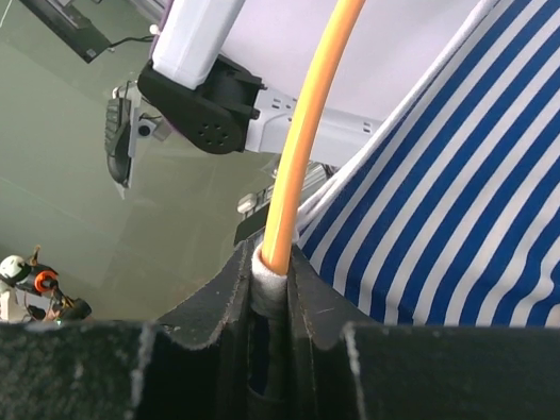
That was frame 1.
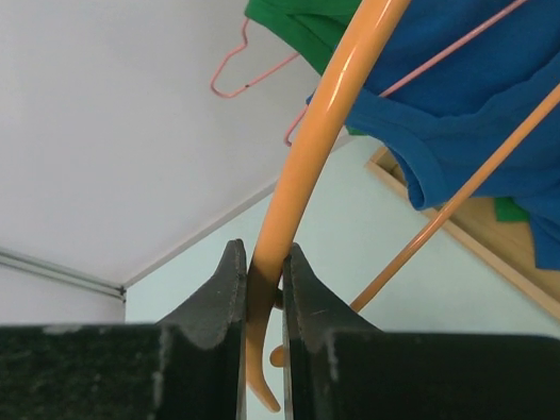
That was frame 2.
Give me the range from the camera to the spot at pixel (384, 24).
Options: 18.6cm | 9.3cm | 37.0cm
9.3cm
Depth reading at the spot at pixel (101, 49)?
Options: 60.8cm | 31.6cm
60.8cm
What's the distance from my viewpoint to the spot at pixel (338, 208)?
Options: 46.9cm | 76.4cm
76.4cm
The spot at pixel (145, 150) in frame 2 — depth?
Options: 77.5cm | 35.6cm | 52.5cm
77.5cm
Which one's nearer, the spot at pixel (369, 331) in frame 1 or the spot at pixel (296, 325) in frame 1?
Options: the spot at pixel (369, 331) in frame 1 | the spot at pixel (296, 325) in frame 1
the spot at pixel (369, 331) in frame 1
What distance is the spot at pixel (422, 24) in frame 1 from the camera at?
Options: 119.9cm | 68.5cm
68.5cm
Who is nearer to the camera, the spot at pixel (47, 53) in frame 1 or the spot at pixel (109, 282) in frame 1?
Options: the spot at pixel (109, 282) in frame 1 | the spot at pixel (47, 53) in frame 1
the spot at pixel (47, 53) in frame 1
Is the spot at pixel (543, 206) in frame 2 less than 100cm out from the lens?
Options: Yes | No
Yes
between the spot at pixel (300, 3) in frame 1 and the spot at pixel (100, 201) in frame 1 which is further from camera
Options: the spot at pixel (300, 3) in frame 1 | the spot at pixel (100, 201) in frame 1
the spot at pixel (100, 201) in frame 1
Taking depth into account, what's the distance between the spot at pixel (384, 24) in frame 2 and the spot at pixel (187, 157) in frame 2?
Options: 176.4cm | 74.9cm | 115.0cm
74.9cm
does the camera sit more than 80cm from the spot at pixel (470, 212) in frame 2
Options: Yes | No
No
